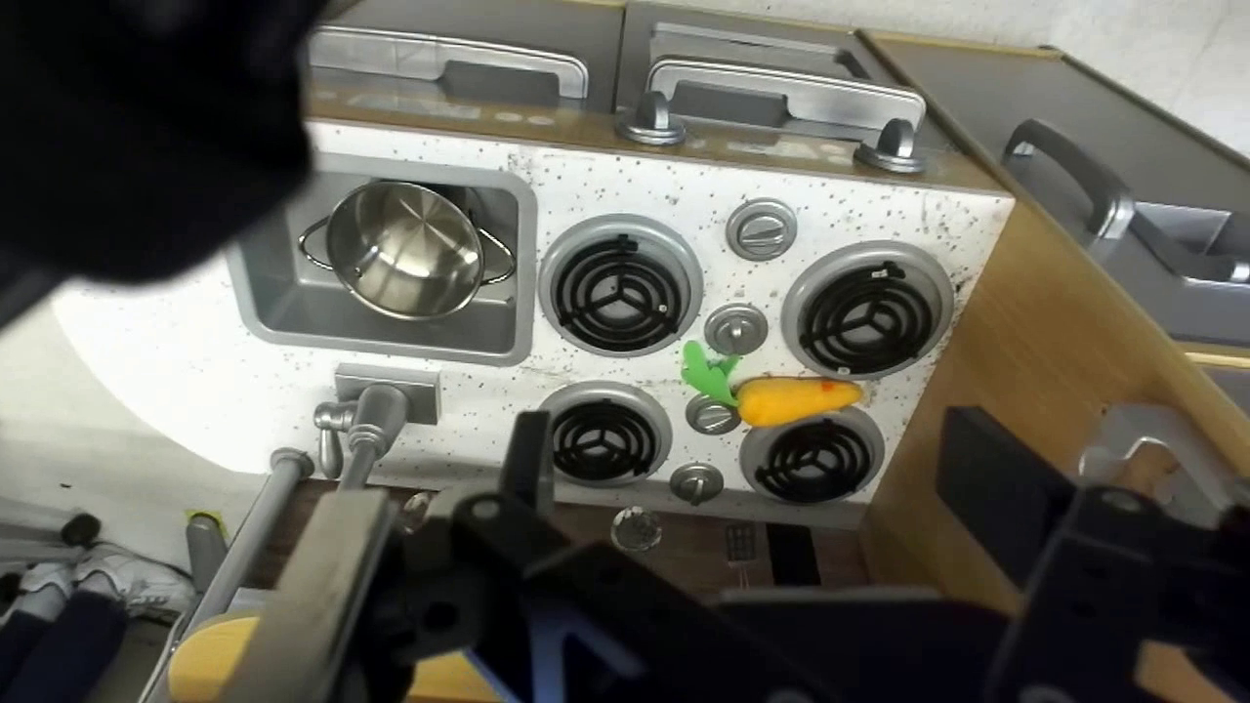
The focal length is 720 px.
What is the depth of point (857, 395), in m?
0.634
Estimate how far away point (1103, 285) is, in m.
0.438
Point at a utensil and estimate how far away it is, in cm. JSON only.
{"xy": [405, 257], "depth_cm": 58.3}
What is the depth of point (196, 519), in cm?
168.8
